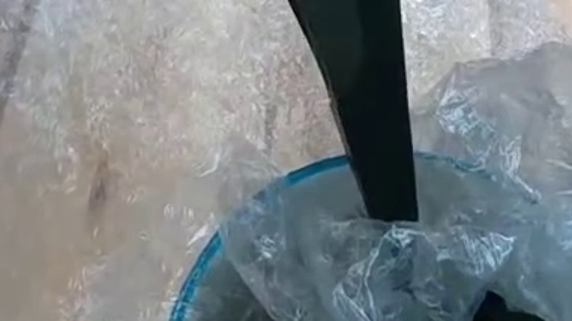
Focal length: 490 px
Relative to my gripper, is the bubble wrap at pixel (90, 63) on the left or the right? Left.
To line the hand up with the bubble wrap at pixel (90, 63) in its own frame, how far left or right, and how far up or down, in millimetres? 122 millimetres to the left, 46 millimetres up.
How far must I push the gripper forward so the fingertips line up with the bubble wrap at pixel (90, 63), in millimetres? 115 millimetres.
